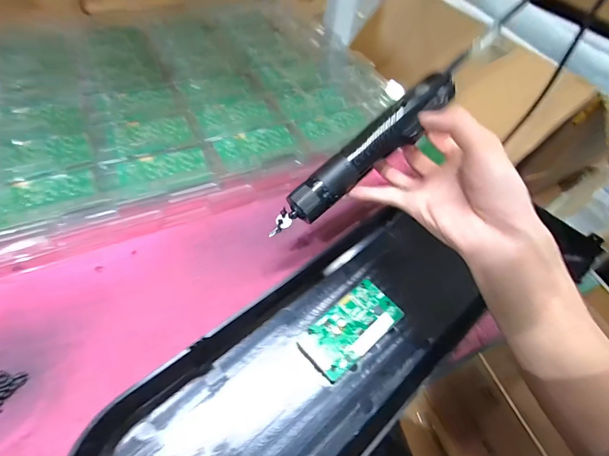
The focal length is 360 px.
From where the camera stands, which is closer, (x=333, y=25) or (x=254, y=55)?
(x=254, y=55)

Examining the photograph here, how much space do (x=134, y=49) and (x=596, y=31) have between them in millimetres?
1295

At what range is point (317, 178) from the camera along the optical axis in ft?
1.04

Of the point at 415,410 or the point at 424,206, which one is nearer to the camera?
the point at 424,206

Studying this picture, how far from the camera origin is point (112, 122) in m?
0.44

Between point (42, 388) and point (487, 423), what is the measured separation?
2.196 ft

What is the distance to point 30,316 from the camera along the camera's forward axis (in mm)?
306

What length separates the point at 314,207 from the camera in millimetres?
313

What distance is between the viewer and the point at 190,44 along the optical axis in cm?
56.6

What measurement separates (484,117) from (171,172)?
1.476 feet

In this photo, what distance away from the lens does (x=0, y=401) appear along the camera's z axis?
0.27m

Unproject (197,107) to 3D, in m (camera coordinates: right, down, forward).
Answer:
(-0.142, -0.160, 0.472)

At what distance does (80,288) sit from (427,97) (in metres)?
0.37

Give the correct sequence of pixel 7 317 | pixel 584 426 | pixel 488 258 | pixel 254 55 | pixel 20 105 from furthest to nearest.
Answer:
1. pixel 254 55
2. pixel 20 105
3. pixel 7 317
4. pixel 584 426
5. pixel 488 258

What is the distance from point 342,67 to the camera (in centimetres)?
57.6

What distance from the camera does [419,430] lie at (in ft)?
2.65

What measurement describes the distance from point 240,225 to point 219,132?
5.53 inches

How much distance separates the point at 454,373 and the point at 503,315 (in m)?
0.51

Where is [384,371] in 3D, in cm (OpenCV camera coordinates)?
(7.0, 12.5, 30.8)

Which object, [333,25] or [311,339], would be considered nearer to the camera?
[311,339]

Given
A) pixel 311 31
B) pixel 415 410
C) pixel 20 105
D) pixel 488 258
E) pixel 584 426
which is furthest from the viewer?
pixel 415 410

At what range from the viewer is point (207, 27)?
60.4 centimetres

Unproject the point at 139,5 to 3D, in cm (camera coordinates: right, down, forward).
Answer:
(-44.7, -60.5, 96.7)
